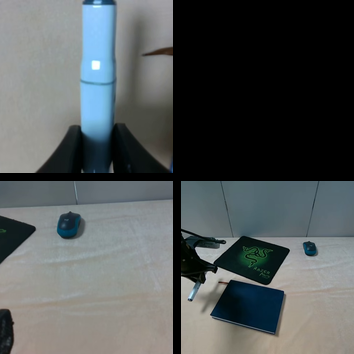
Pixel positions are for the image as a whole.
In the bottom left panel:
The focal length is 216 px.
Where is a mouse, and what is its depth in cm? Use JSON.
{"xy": [69, 224], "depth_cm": 54.6}
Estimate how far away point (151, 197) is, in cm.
65.7
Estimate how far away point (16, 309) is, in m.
0.430
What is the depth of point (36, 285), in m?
0.467
